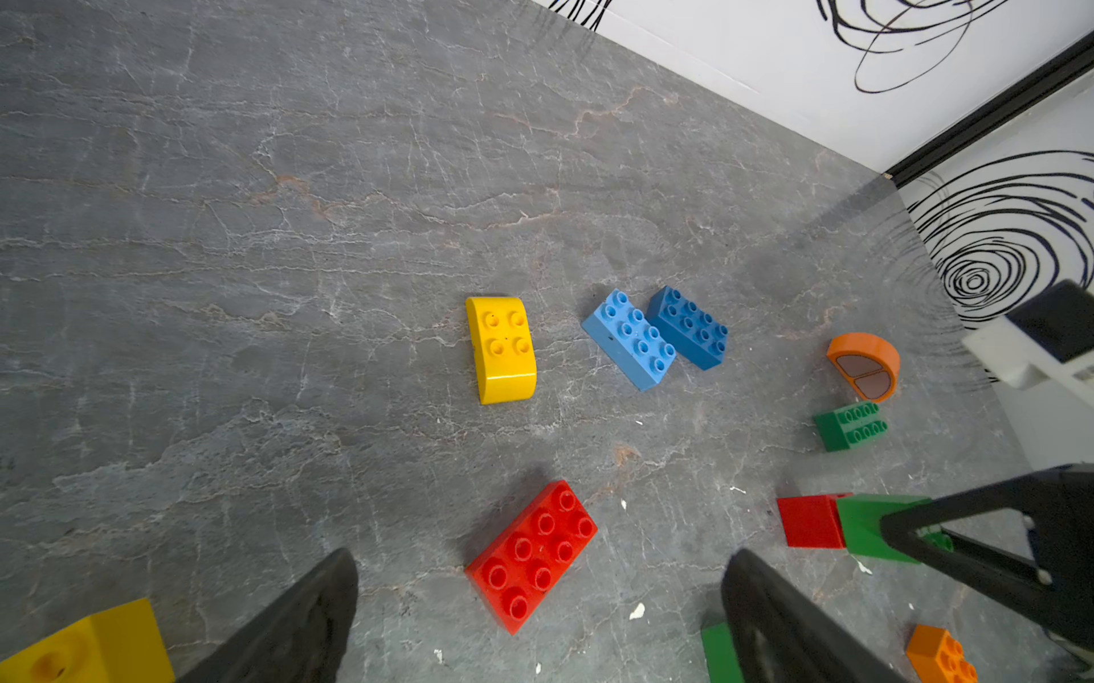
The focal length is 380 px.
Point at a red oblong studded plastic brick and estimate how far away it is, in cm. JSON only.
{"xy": [530, 556], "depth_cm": 18.3}
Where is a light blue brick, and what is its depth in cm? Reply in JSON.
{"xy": [617, 325], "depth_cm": 26.3}
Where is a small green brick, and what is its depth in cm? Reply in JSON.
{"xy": [852, 425], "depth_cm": 33.5}
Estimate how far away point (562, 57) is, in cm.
37.9
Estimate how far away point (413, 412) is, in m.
0.206
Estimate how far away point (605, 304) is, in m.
0.264
